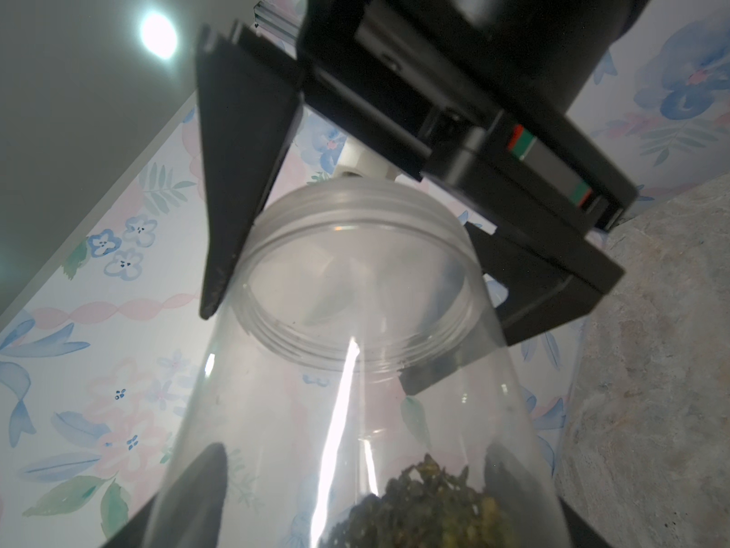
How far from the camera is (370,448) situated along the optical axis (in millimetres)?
57

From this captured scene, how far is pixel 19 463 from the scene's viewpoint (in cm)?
44.1

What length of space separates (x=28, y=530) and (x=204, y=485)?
2.129 ft

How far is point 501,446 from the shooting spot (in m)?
0.061

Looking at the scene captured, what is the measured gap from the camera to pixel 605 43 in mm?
69

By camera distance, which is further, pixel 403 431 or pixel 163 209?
pixel 163 209

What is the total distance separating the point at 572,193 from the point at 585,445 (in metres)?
0.602

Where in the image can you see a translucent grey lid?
(350, 223)

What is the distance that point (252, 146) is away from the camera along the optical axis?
2.45 inches

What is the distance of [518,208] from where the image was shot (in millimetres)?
76

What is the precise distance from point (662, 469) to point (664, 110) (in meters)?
0.545

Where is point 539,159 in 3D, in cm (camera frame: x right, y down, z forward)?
(4.0, -2.5, 7.1)

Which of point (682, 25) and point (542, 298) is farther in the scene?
point (682, 25)

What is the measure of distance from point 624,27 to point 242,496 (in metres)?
0.122

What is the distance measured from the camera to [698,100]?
0.508m

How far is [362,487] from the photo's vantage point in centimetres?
5.4

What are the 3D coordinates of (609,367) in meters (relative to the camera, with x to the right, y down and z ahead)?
(0.426, 0.153, 0.530)

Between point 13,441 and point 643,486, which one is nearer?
point 643,486
